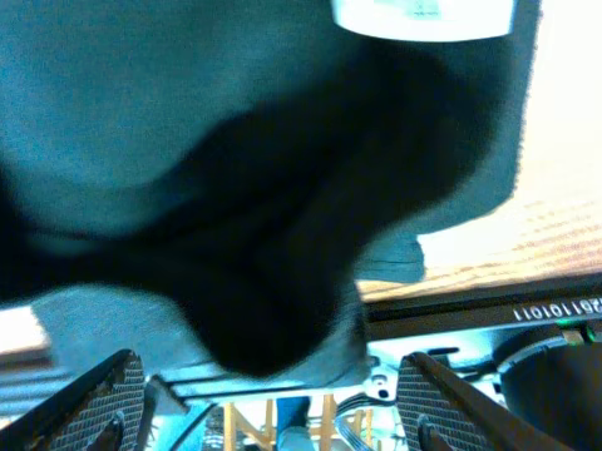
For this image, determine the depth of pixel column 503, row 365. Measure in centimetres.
17.4 cm
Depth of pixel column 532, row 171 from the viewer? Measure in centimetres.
17.6 cm
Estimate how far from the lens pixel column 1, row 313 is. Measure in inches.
9.9 in
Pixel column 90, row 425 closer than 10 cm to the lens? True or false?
true
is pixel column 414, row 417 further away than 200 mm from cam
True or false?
false
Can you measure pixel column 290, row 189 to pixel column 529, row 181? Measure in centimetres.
10.2 cm
